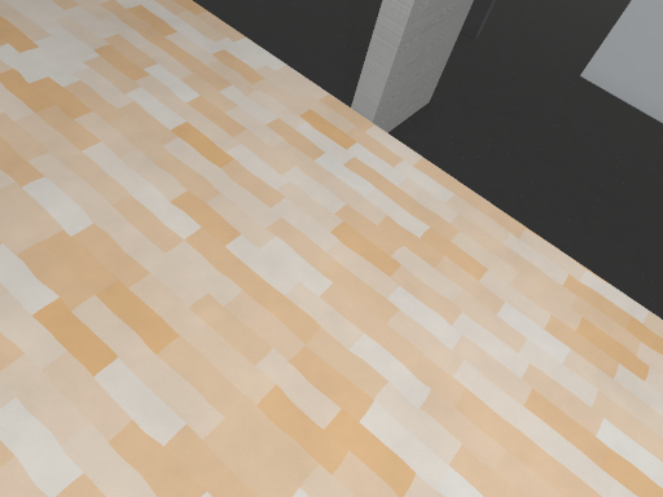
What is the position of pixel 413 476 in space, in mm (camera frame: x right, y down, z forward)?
(49, 136, 302)

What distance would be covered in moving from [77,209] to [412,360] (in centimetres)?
26.2

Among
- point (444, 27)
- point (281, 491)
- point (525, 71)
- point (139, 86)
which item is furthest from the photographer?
point (525, 71)

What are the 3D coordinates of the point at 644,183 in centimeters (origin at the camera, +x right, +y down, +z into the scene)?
(110.3, -23.1, 179.0)

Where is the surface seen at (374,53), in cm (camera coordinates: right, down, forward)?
(11.5, -51.6, 134.3)

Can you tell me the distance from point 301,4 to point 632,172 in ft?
4.62

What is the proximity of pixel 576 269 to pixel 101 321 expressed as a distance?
0.38 m

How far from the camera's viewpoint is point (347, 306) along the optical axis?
365 mm

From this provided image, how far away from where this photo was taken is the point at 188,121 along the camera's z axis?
0.45m

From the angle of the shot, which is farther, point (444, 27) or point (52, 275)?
point (444, 27)

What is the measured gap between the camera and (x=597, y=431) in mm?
347

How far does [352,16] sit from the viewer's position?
6.781 ft

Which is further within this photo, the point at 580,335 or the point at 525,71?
the point at 525,71

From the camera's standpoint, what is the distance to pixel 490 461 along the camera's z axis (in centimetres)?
31.8

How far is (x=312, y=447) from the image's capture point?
0.985ft

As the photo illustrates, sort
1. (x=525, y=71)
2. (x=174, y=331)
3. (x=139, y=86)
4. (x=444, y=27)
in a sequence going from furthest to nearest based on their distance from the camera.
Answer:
(x=525, y=71)
(x=444, y=27)
(x=139, y=86)
(x=174, y=331)

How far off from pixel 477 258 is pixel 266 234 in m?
0.17

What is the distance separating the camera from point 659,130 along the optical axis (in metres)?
2.04

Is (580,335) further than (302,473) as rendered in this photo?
Yes

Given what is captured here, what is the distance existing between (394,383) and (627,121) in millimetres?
2123

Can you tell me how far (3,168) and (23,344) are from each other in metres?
0.15

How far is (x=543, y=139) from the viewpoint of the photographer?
1822mm

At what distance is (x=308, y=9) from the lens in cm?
202.4
